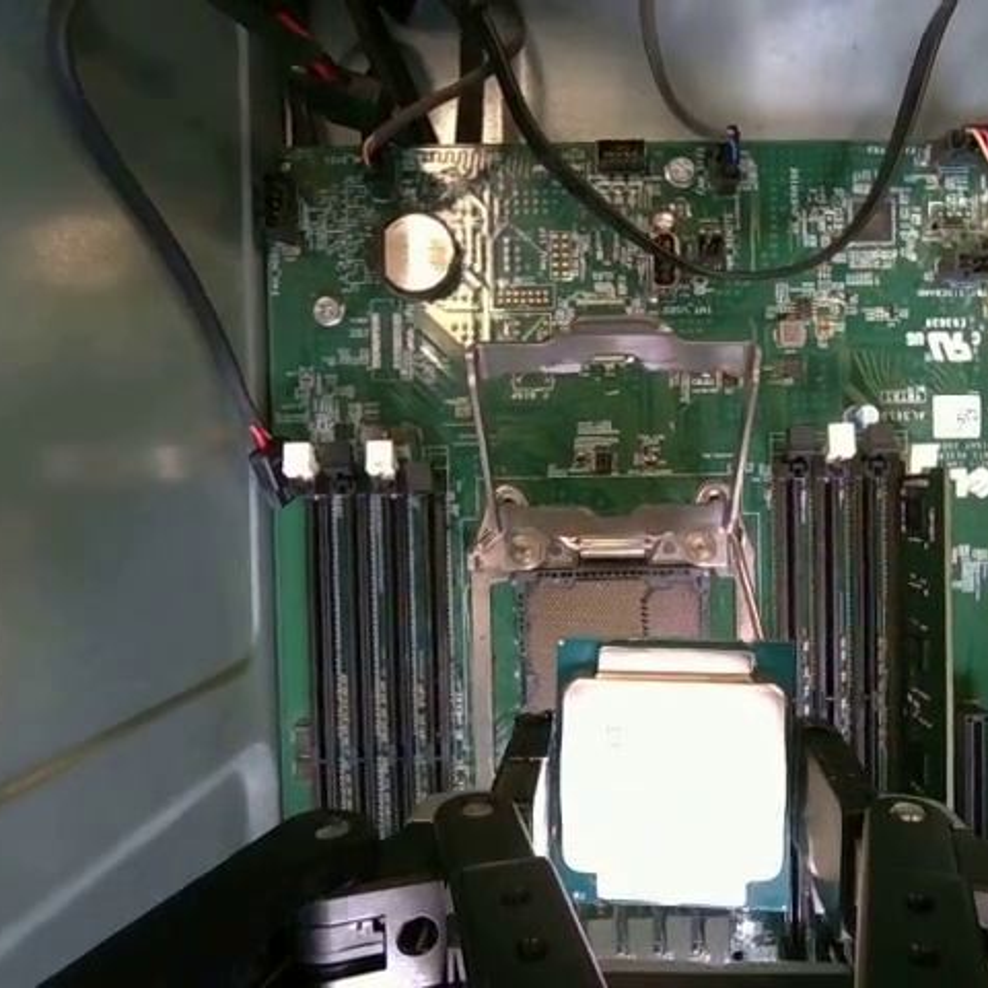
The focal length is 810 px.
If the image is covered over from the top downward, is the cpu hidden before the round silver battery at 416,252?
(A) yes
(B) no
(B) no
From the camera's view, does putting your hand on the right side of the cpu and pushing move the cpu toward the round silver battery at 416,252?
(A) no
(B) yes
(B) yes
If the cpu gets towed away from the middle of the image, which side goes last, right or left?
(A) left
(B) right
(A) left
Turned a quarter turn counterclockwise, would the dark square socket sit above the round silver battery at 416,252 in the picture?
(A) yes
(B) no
(A) yes
